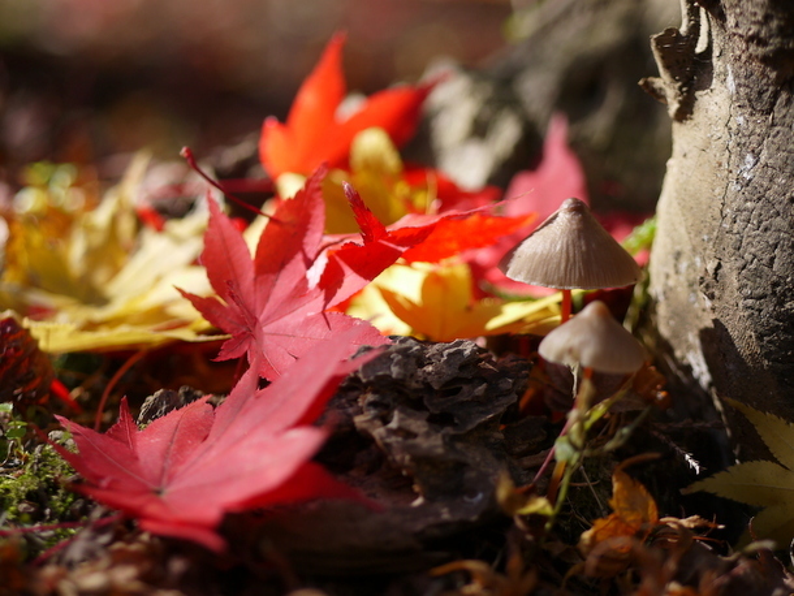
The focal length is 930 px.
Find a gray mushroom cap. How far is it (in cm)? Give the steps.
Position in the image: (572, 254)
Opposite edges: (514, 250), (633, 258)
Size in pixels = √((633 − 514)² + (258 − 250)²) = 119 px
Real size ≈ 2.3 cm
Depth = focal length × real size / size in pixels = 930 × 2.3 / 119 = 18.0 cm
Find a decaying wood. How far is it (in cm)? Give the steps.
Position in the image: (413, 460)
Opposite edges: (316, 571), (504, 358)
Size in pixels = √((504 − 316)² + (571 − 358)²) = 284 px
Real size ≈ 5.0 cm
Depth = focal length × real size / size in pixels = 930 × 5.0 / 284 = 16.4 cm
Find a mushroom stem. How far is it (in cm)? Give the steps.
Position in the image: (569, 423)
Opposite edges: (548, 499), (569, 290)
Size in pixels = √((569 − 548)² + (499 − 290)²) = 210 px
Real size ≈ 3.5 cm
Depth = focal length × real size / size in pixels = 930 × 3.5 / 210 = 15.5 cm
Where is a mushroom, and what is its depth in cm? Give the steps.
Position in the image: (588, 358)
Opposite edges: (549, 499), (607, 309)
Size in pixels = √((607 − 549)² + (499 − 309)²) = 199 px
Real size ≈ 3.4 cm
Depth = focal length × real size / size in pixels = 930 × 3.4 / 199 = 15.9 cm
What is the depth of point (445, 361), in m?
0.17
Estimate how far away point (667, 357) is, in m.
0.21
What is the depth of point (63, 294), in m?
0.27
